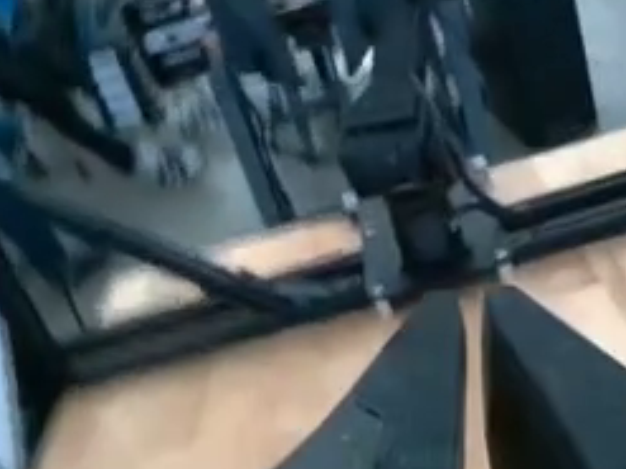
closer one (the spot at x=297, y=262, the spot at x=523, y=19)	the spot at x=297, y=262
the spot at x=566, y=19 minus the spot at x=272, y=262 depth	1.764m
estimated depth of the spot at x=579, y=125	2.718m
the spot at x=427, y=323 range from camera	0.096m
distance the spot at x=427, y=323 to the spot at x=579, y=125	2.796m
